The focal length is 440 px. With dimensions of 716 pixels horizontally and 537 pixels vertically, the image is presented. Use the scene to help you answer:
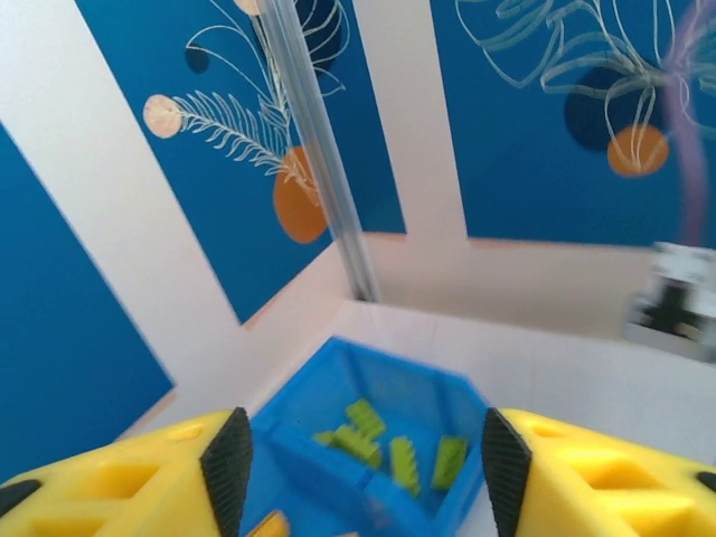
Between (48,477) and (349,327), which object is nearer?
(48,477)

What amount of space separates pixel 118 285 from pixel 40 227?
0.332 ft

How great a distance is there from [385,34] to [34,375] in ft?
1.927

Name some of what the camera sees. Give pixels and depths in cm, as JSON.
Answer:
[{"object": "green legos", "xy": [404, 465], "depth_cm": 50.2}]

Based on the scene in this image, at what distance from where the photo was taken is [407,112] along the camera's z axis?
2.112ft

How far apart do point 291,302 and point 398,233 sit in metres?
0.223

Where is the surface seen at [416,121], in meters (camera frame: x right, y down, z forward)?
(0.085, -0.215, 0.644)

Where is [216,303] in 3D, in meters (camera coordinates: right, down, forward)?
(-0.202, 0.051, 0.625)

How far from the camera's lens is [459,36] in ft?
1.799

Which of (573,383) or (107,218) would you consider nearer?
(107,218)

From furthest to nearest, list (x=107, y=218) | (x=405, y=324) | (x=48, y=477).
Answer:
(x=405, y=324) > (x=107, y=218) > (x=48, y=477)

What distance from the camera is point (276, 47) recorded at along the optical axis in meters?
0.659

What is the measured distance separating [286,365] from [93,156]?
17.14 inches

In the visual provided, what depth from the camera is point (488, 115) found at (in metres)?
0.584

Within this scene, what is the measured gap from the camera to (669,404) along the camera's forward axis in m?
0.514

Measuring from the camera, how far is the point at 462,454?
0.514 meters

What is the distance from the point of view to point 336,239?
83.1cm

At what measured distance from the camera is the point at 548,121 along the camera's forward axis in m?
0.547
